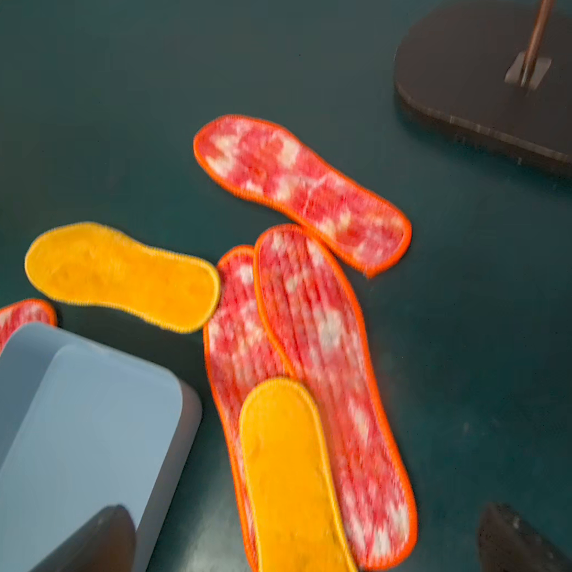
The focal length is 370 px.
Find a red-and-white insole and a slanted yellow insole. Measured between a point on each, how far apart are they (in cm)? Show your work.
Red-and-white insole: pixel (250, 154), depth ≈ 36.3 cm
Slanted yellow insole: pixel (85, 264), depth ≈ 37.0 cm
Difference in the image plane ≈ 19.4 cm
Depth difference = 37.0 - 36.3 = 0.7 cm
Distance = √(difference in the image plane² + depth difference²) = √(19.4² + 0.7²) = 19.4 cm
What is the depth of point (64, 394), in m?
0.332
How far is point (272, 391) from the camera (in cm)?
26.9
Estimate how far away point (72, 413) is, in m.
0.324
